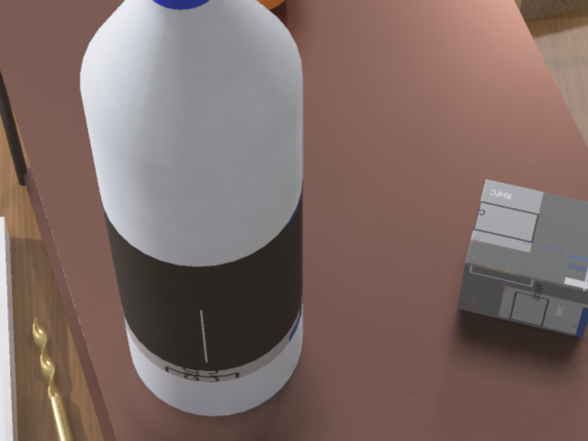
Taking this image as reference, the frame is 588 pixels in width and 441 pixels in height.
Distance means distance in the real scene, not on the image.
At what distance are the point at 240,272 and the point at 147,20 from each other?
0.480ft

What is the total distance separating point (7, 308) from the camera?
3.817 feet

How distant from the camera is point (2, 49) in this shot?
99.8 centimetres

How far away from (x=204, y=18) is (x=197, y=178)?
6.9 cm

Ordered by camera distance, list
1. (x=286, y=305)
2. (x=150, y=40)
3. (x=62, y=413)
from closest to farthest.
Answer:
(x=150, y=40) < (x=286, y=305) < (x=62, y=413)

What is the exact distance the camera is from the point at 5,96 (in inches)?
45.11

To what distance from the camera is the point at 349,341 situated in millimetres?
906

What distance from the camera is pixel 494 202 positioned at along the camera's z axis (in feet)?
2.917

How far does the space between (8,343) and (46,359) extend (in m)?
0.030

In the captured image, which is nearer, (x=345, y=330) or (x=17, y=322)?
(x=345, y=330)

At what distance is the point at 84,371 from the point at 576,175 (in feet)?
1.212

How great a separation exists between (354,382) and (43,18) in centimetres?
28.4

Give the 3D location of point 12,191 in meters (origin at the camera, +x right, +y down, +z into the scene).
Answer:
(-0.195, -0.020, 1.238)

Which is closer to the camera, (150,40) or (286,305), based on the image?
(150,40)

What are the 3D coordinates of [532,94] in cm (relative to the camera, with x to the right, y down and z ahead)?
(13.1, -6.9, 98.1)

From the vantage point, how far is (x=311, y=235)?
937 mm

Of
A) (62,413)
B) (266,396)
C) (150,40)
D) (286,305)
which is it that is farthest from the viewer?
(62,413)

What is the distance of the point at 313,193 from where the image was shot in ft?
3.116

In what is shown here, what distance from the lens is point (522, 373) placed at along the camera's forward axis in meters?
0.896

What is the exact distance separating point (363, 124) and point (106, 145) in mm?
297

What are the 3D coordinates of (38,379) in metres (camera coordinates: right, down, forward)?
(-0.167, 0.104, 1.166)

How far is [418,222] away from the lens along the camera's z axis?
94.1 cm

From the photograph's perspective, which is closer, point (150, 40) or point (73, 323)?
point (150, 40)
